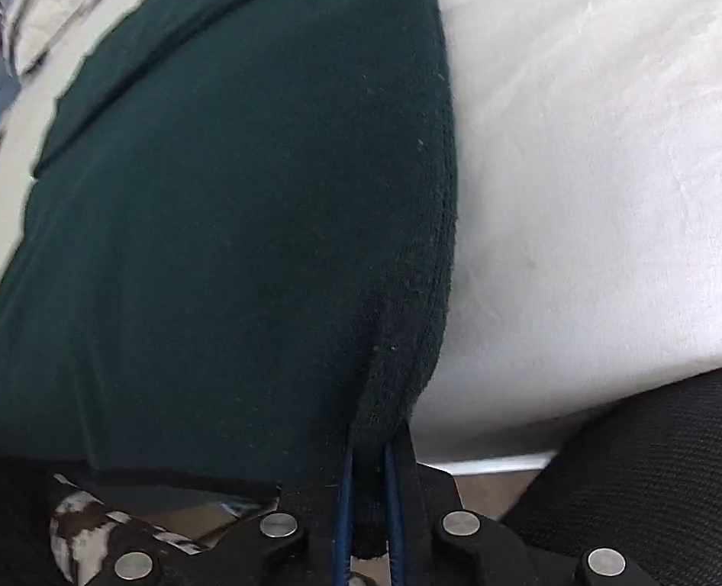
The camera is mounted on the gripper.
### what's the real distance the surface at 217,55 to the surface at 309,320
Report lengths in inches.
8.4 in

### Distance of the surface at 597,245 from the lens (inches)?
5.1 in

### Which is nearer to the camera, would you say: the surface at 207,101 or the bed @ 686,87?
The bed @ 686,87

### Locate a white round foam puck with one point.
Not visible

